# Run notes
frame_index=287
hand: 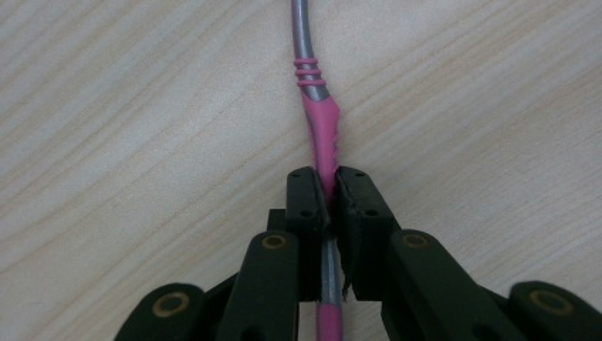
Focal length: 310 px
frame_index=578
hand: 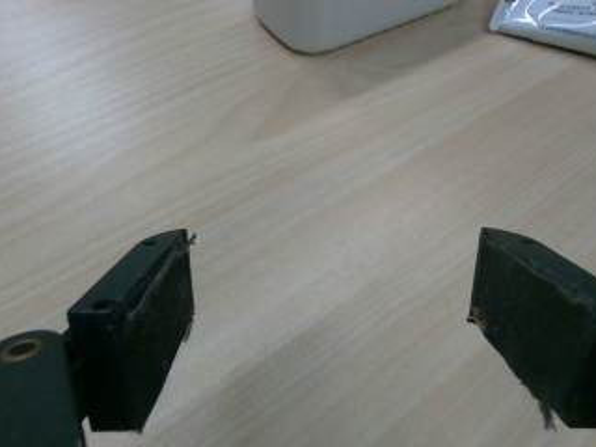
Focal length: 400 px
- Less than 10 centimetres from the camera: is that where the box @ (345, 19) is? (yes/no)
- No.
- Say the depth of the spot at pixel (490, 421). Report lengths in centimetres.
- I'd estimate 13.2 centimetres.
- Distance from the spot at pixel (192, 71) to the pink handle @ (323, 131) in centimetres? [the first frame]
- Somewhere around 5.4 centimetres.
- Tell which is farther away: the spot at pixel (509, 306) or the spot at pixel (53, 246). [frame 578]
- The spot at pixel (53, 246) is farther.
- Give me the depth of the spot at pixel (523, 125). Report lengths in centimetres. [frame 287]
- Somewhere near 10.8 centimetres.
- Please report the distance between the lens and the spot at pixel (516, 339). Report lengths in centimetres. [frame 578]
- Approximately 8.3 centimetres.
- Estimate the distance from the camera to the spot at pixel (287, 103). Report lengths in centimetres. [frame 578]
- Estimated at 21.2 centimetres.
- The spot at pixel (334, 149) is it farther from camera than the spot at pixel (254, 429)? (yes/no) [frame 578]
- Yes.
